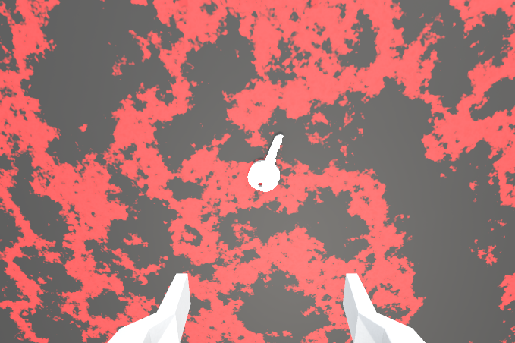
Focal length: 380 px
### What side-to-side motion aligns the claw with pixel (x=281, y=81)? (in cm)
1.0 right

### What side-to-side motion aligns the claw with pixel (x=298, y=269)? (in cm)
2.8 right

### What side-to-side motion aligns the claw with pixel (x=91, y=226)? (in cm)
15.2 left

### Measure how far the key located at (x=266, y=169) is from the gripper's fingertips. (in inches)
6.2

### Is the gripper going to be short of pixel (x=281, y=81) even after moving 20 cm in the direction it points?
no

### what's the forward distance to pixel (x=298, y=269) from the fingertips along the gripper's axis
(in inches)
6.3

